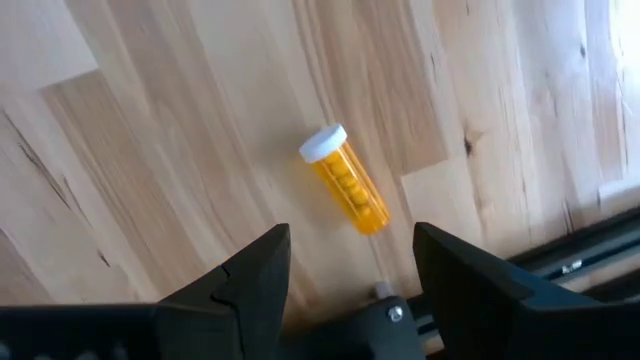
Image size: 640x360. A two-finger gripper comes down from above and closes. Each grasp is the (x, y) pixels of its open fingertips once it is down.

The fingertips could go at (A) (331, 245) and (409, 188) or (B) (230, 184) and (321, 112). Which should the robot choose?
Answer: A

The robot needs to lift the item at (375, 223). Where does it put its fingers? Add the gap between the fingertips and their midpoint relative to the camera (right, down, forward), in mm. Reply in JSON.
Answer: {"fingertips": [[304, 119], [371, 239]], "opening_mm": 86, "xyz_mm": [8, 2, 193]}

